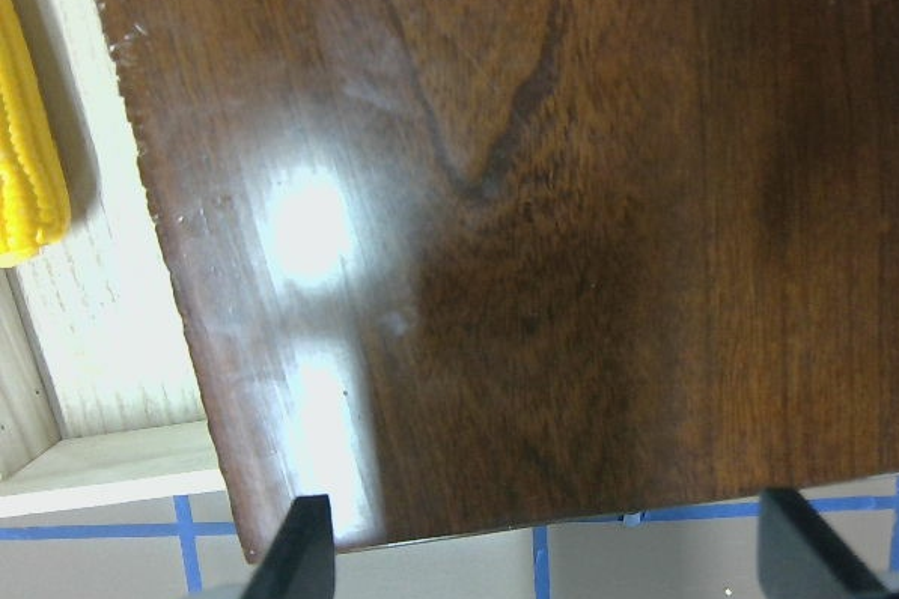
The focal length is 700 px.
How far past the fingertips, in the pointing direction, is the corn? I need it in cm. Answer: 13.4 centimetres
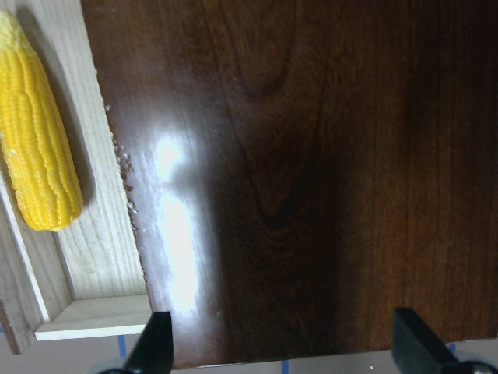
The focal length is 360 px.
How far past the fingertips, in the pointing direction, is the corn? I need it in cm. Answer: 13.9 centimetres
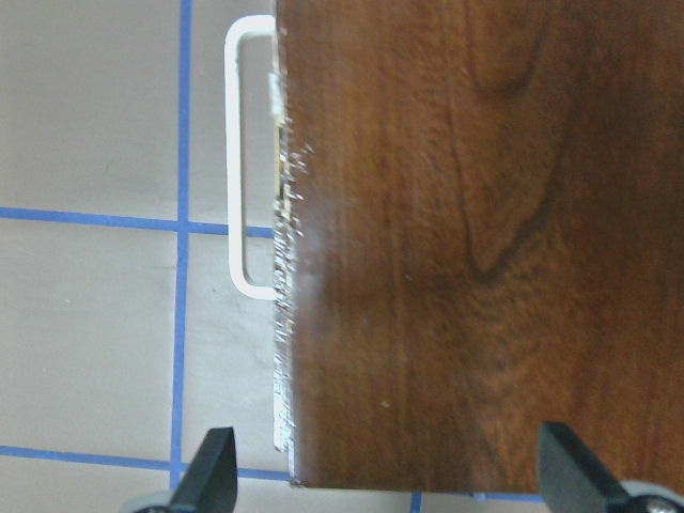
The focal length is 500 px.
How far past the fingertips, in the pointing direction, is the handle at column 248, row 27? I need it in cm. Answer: 15.1 centimetres
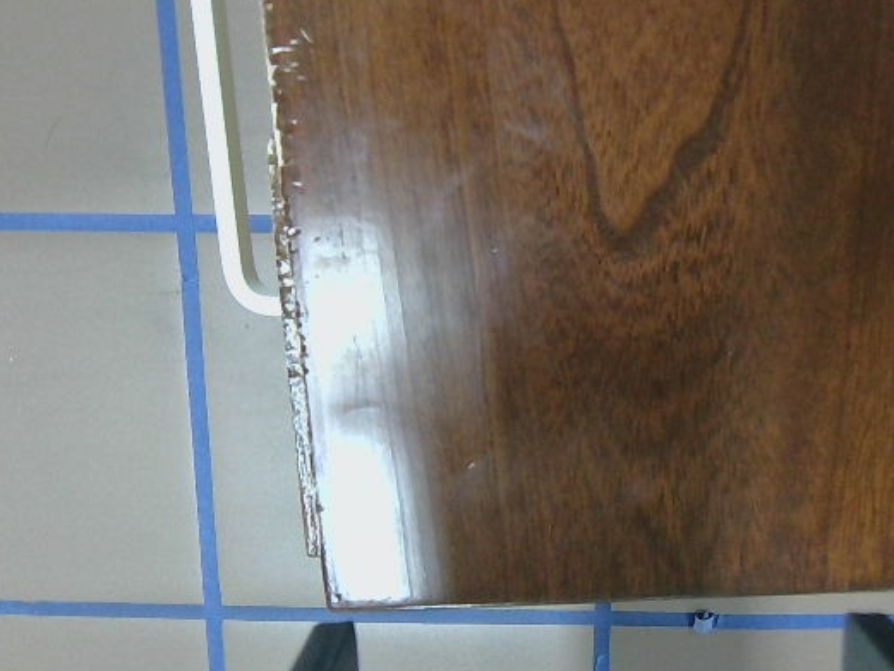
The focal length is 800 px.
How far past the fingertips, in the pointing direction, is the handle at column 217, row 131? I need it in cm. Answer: 14.0 centimetres
